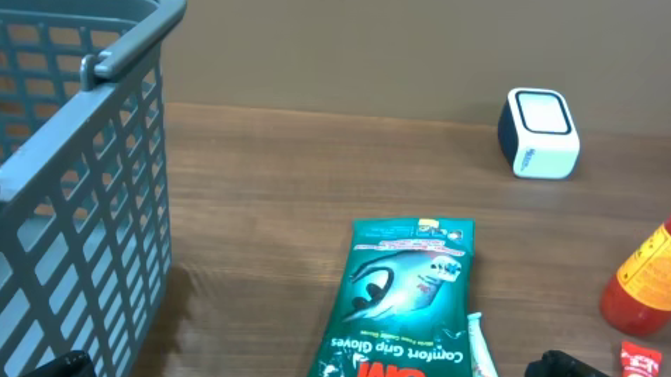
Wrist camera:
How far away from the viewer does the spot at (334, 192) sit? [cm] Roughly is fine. 61 centimetres
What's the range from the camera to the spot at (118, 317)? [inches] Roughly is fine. 13 inches
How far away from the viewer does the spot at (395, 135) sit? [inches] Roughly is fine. 29 inches
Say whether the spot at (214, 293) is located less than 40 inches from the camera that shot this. yes
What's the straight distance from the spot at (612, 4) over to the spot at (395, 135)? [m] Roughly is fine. 0.35 metres
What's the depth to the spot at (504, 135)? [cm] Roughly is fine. 71 centimetres
